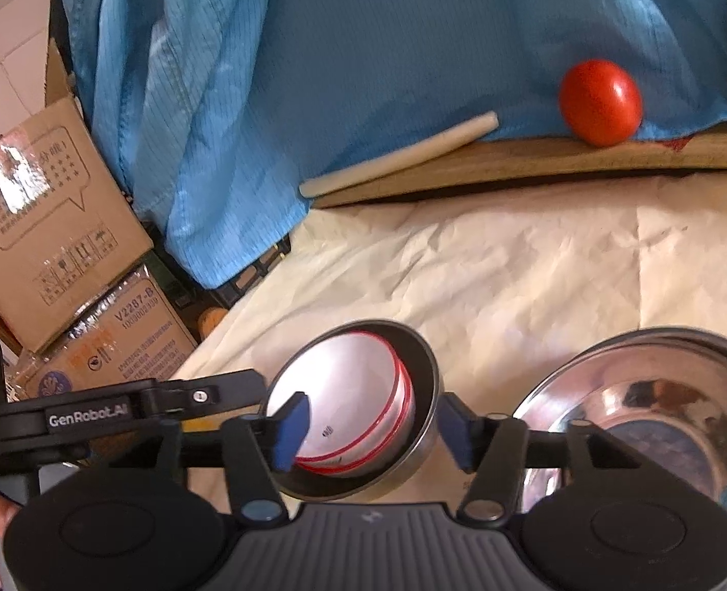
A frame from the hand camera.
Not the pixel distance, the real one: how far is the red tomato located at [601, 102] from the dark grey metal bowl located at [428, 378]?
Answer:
23.2 cm.
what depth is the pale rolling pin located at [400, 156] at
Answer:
36.1 cm.
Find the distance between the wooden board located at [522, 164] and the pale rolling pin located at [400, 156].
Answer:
12.9 cm.
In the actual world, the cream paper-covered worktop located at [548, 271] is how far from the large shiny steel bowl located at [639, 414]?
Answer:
14.2 cm.
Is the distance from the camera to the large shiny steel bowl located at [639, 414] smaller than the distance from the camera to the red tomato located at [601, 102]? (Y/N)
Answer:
Y.
